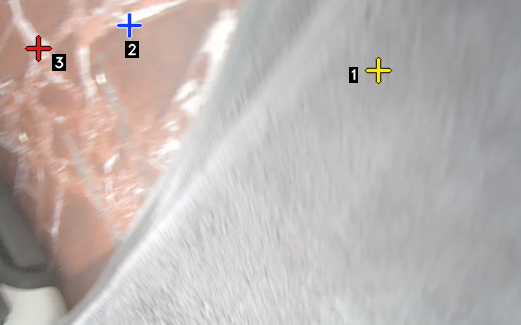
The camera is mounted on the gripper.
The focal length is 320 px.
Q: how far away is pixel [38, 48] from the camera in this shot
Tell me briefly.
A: It's 203 mm away.
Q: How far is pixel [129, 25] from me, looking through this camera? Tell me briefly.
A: 172 mm or so.
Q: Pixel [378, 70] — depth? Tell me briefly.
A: About 127 mm.
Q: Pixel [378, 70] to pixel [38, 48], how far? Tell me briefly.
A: The distance is about 215 mm.
